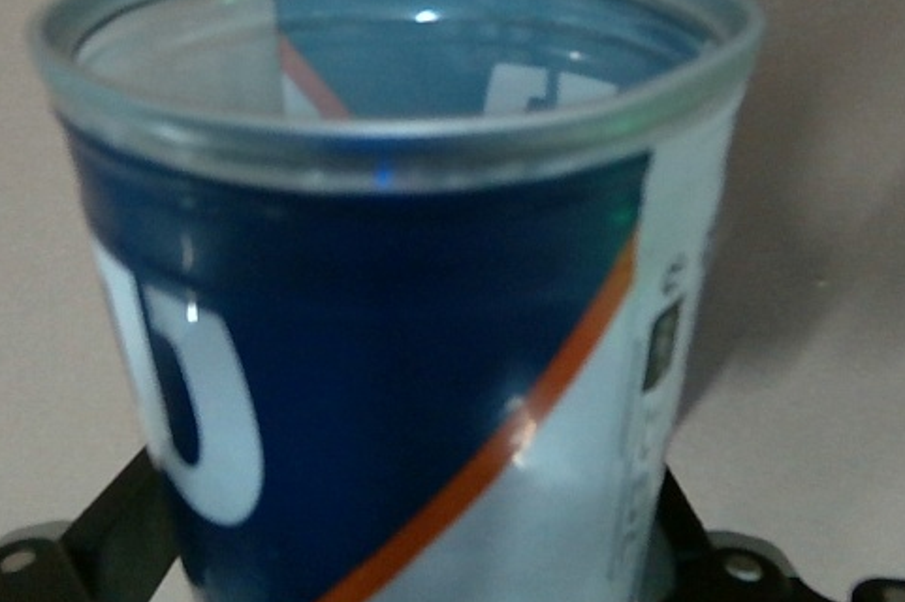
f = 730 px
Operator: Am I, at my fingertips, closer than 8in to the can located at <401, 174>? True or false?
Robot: true
